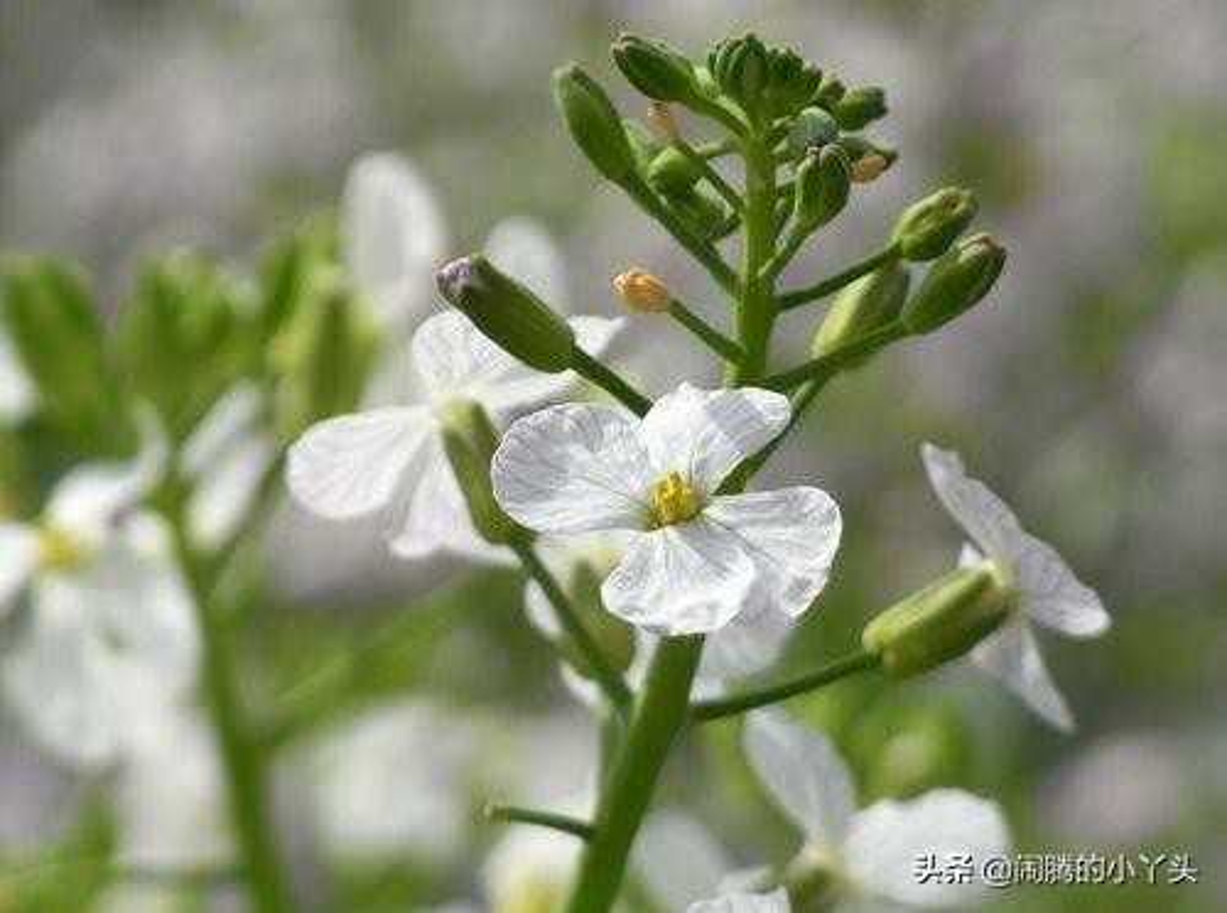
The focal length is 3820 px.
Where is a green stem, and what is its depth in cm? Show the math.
Pixel: (786, 688)
Opposite edges: (693, 717), (879, 658)
Size in the image = √((879 − 693)² + (717 − 658)²) = 195 px
Physical size ≈ 1.2 cm
Depth = focal length × physical size ÷ size in the image = 3820 × 1.2 ÷ 195 = 23.5 cm
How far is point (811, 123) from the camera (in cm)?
22.6
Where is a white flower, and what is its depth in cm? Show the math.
Pixel: (673, 506)
Opposite edges: (504, 438), (828, 570)
Size in the image = √((828 − 504)² + (570 − 438)²) = 350 px
Physical size ≈ 2.0 cm
Depth = focal length × physical size ÷ size in the image = 3820 × 2.0 ÷ 350 = 21.8 cm
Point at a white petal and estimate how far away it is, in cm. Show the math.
Pixel: (391, 234)
Opposite edges: (379, 153), (406, 322)
Size in the image = √((406 − 379)² + (322 − 153)²) = 171 px
Physical size ≈ 1.3 cm
Depth = focal length × physical size ÷ size in the image = 3820 × 1.3 ÷ 171 = 29.0 cm
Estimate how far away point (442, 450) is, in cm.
24.3
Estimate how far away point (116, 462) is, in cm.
30.4
